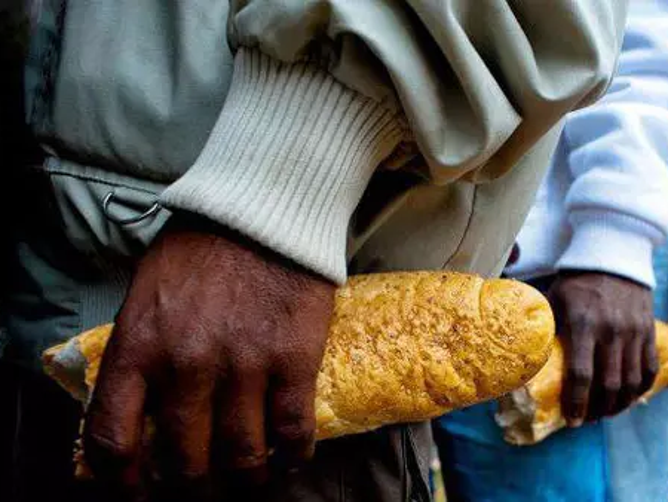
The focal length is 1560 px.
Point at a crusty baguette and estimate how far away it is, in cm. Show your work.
Position in the image: (397, 348)
Opposite edges: (54, 375), (552, 334)
Apparent size = √((552 - 54)² + (375 - 334)²) = 500 px
Actual size ≈ 28.0 cm
Depth = focal length × actual size / apparent size = 1560 × 28.0 / 500 = 87.4 cm
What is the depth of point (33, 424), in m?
0.971
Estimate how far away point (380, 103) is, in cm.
83.5
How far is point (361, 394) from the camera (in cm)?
86.0
